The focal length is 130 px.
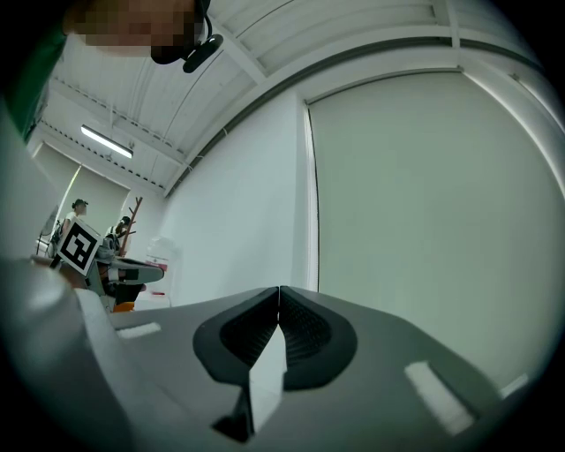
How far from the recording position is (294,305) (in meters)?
0.08

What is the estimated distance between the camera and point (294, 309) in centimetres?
8.2
